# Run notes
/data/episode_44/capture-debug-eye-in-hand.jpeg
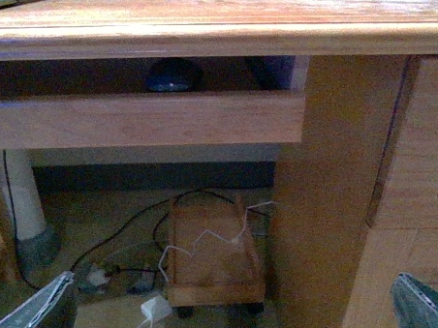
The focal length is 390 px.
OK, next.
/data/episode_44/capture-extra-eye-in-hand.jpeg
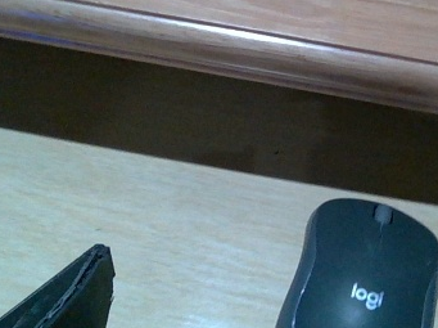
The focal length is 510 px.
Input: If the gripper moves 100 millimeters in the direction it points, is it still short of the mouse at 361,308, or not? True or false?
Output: false
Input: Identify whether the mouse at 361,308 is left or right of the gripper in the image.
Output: right
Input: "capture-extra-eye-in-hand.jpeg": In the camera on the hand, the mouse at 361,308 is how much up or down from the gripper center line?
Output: down by 65 millimeters
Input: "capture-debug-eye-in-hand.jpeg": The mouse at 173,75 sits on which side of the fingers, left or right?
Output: left
